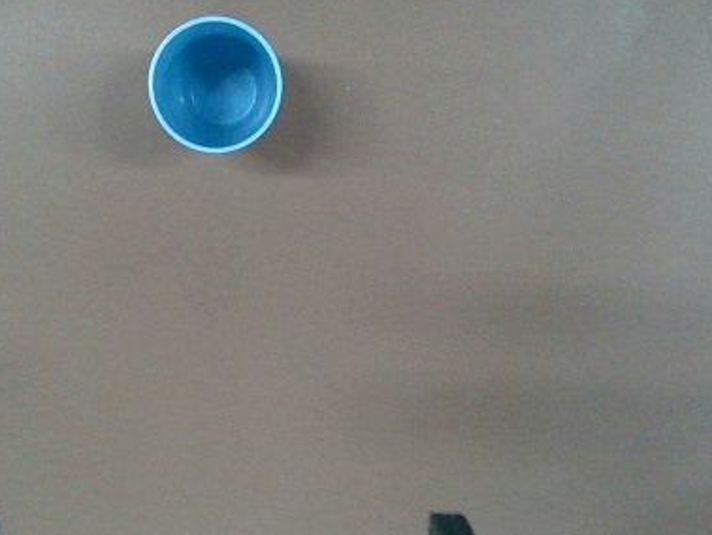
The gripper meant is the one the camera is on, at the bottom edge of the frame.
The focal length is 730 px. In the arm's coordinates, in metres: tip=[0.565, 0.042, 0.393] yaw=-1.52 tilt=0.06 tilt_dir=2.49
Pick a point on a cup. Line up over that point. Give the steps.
Cup: at (215, 83)
Where the gripper would land: (269, 258)
Offset right in the image ≈ -0.037 m
Offset up in the image ≈ 0.129 m
Image right, in the arm's axes = (cos(yaw), sin(yaw)) = (cos(-1.52), sin(-1.52)) = (0.051, -0.999)
Image up, in the arm's axes = (-sin(yaw), cos(yaw)) = (0.999, 0.051)
Move = offset right · image right + offset up · image up = -0.037 · (0.051, -0.999) + 0.129 · (0.999, 0.051) = (0.127, 0.044) m
Target = tip + move = (0.565, 0.042) + (0.127, 0.044) = (0.692, 0.086) m
Length of the move = √(0.127² + 0.044²) = 0.134 m
Already lined up (within 0.02 m)? 0.134 ≥ 0.02, so no
